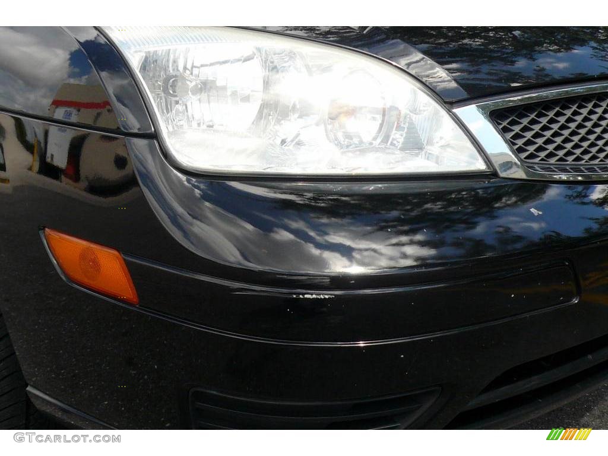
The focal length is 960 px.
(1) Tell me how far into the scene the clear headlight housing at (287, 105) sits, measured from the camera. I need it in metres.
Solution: 1.18 m
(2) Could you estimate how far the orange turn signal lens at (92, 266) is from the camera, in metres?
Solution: 1.16 m
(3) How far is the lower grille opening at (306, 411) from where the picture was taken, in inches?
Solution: 45 in
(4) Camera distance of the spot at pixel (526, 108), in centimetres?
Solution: 125 cm
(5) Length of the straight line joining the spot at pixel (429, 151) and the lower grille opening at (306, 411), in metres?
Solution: 0.35 m
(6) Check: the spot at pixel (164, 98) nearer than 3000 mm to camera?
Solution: Yes
